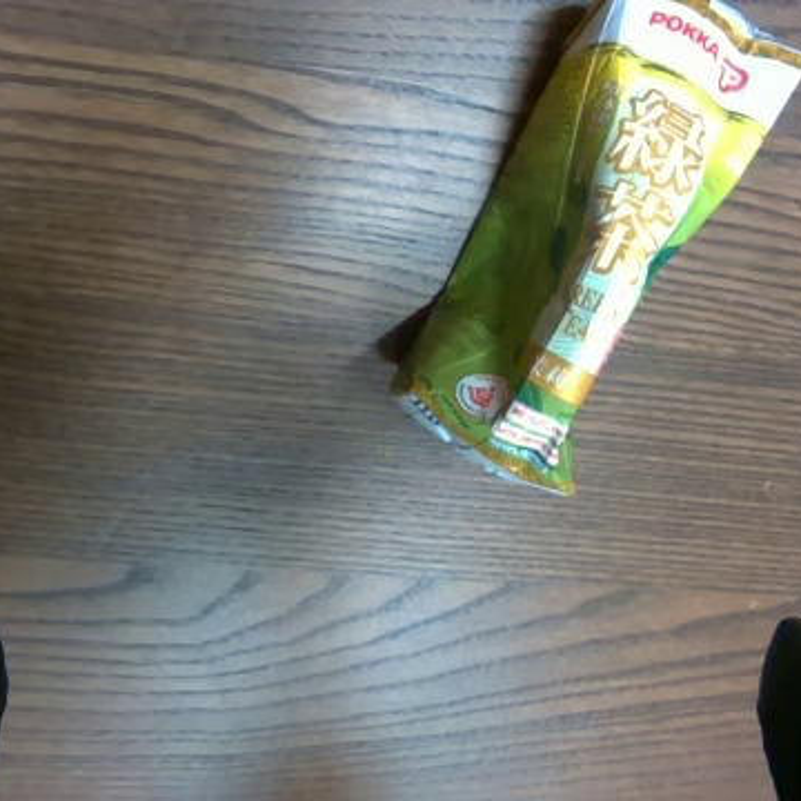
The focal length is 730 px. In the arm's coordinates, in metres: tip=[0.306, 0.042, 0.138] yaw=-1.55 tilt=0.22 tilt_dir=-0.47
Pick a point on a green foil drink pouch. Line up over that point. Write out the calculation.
Green foil drink pouch: at (670, 87)
Spot straight below the gripper: (320, 388)
Gap right in the image ≈ 0.082 m
Gap up in the image ≈ 0.086 m
Image right, in the arm's axes = (cos(yaw), sin(yaw)) = (cos(-1.55), sin(-1.55)) = (0.021, -1.000)
Image up, in the arm's axes = (-sin(yaw), cos(yaw)) = (1.000, 0.021)
Move = gap right × image right + gap up × image up = 0.082 × (0.021, -1.000) + 0.086 × (1.000, 0.021) = (0.088, -0.080) m
New position = tip + move = (0.306, 0.042) + (0.088, -0.080) = (0.394, -0.038) m
Distance to move = √(0.088² + (-0.080)²) = 0.119 m
Lined up already (within 0.02 m)? 0.119 ≥ 0.02, so no
